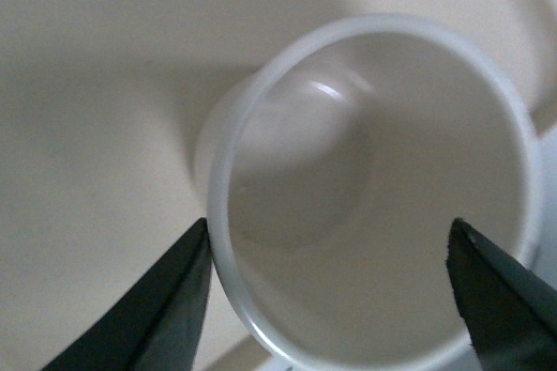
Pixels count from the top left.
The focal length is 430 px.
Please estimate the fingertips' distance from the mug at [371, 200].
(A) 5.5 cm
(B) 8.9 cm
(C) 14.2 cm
B
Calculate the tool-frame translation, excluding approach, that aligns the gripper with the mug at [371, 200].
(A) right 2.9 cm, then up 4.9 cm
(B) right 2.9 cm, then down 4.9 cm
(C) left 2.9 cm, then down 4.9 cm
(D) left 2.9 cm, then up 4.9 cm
B
